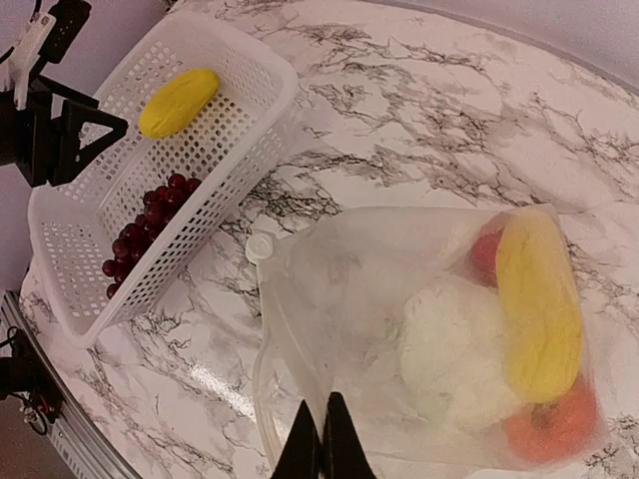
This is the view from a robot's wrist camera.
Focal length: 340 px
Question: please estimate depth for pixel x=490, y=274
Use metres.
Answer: 0.262m

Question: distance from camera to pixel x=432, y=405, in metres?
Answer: 0.251m

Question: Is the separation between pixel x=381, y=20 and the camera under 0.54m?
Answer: yes

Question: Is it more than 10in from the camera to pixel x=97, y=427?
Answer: yes

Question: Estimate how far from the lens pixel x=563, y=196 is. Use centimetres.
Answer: 26.6cm

